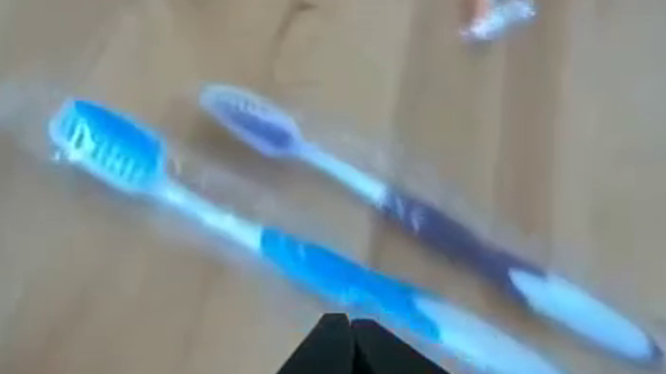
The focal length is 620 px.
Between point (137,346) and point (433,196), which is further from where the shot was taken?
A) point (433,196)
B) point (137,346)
A
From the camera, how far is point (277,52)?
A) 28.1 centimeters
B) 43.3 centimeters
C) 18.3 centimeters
C
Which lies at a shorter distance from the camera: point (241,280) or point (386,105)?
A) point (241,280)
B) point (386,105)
A
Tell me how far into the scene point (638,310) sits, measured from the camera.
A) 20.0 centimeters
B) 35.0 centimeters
A
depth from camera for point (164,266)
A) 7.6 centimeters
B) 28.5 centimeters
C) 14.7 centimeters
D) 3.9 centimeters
C
